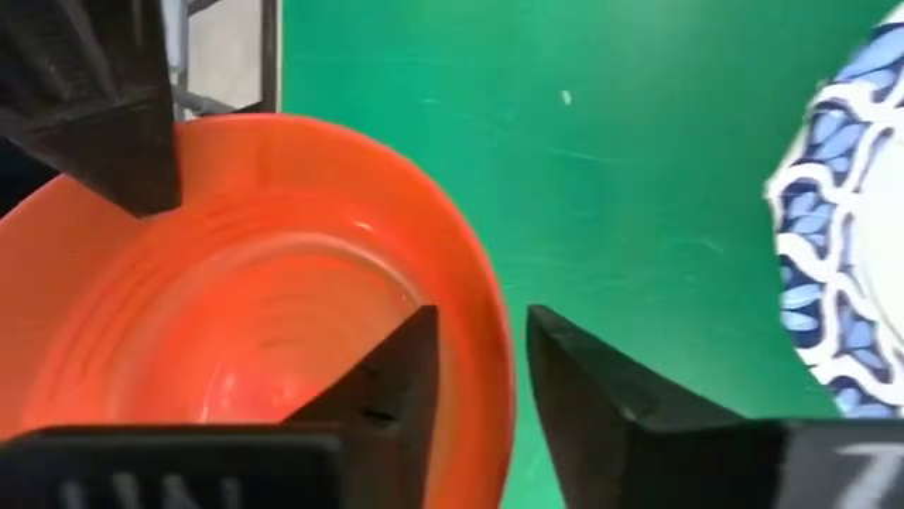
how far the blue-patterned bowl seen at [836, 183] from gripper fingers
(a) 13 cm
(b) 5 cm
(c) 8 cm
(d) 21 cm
a
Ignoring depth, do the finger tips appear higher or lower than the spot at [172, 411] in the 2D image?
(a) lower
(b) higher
b
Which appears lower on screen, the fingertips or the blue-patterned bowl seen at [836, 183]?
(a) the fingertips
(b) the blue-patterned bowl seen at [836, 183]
a
